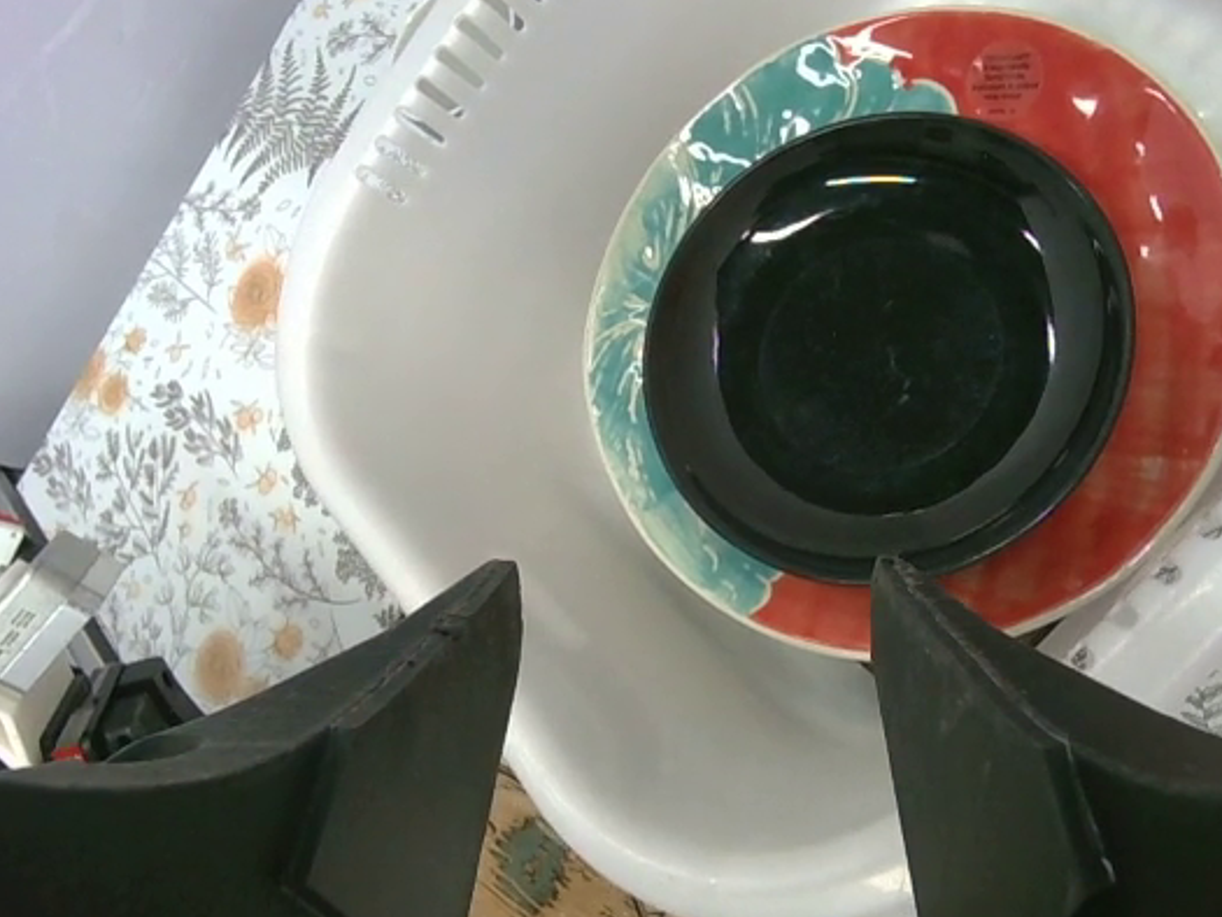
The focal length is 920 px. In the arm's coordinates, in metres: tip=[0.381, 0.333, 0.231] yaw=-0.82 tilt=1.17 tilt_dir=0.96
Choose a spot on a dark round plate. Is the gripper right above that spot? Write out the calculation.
Dark round plate: pixel (885, 366)
Spot straight below the gripper: (960, 645)
Error right in the image ~ -0.003 m
Error up in the image ~ 0.082 m
Image right, in the arm's axes = (cos(yaw), sin(yaw)) = (cos(-0.82), sin(-0.82)) = (0.682, -0.731)
Image up, in the arm's axes = (-sin(yaw), cos(yaw)) = (0.731, 0.682)
Move = error right * image right + error up * image up = -0.003 * (0.682, -0.731) + 0.082 * (0.731, 0.682) = (0.058, 0.058) m
Goal = tip + move = (0.381, 0.333) + (0.058, 0.058) = (0.439, 0.391) m
Distance to move = sqrt(0.058**2 + 0.058**2) = 0.082 m
Lined up (within 0.02 m)? 0.082 >= 0.02, so no
